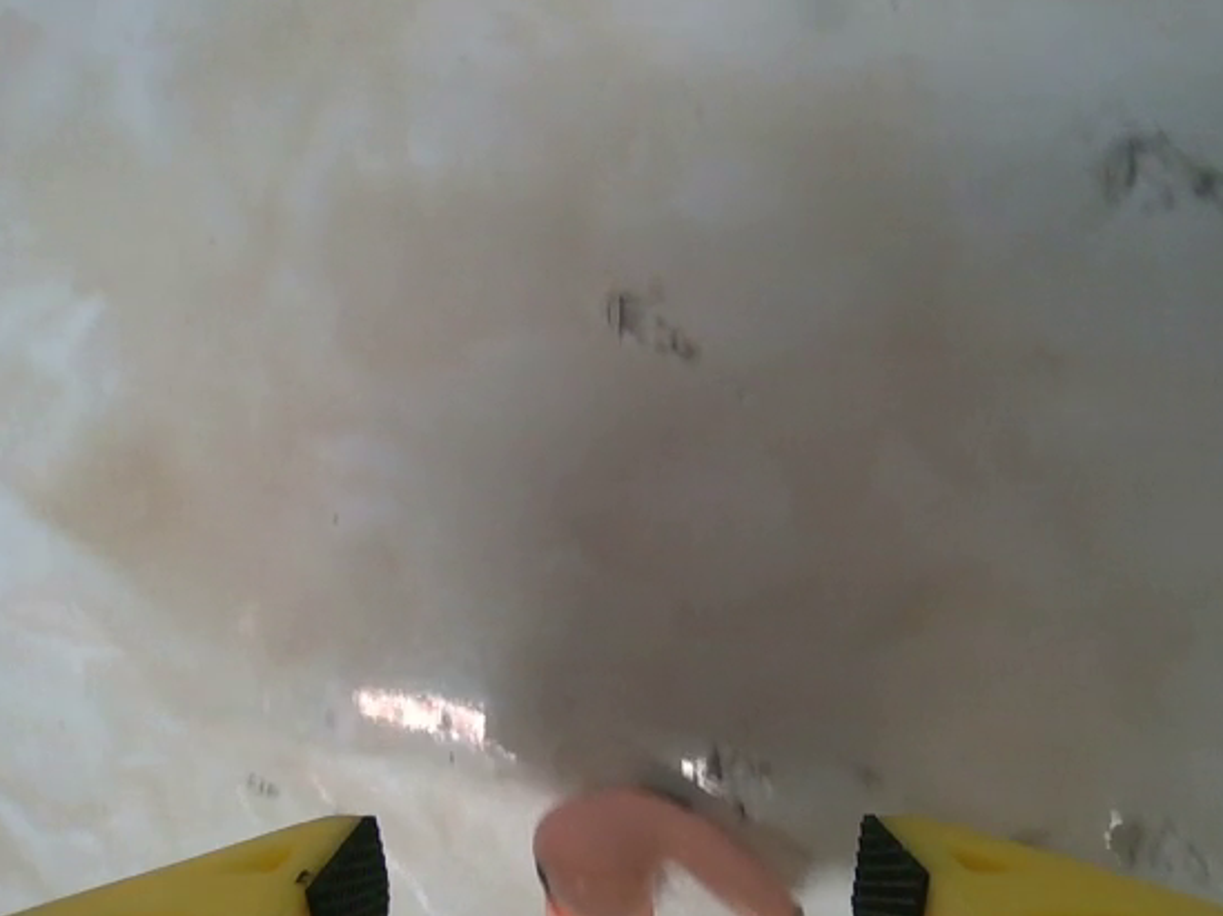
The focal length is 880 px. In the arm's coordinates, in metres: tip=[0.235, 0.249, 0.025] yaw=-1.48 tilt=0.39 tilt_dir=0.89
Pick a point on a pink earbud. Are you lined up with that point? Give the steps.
Pink earbud: at (640, 861)
Going straight down, the gripper lands at: (660, 786)
Error right in the image ≈ -0.002 m
Error up in the image ≈ -0.010 m
Image right, in the arm's axes = (cos(yaw), sin(yaw)) = (cos(-1.48), sin(-1.48)) = (0.091, -0.996)
Image up, in the arm's axes = (-sin(yaw), cos(yaw)) = (0.996, 0.091)
Move = error right * image right + error up * image up = -0.002 * (0.091, -0.996) + (-0.010) * (0.996, 0.091) = (-0.010, 0.001) m
Goal = tip + move = (0.235, 0.249) + (-0.010, 0.001) = (0.225, 0.250) m
Distance to move = sqrt((-0.010)^2 + 0.001^2) = 0.010 m
Lined up (within 0.02 m)? 0.010 < 0.02, so yes
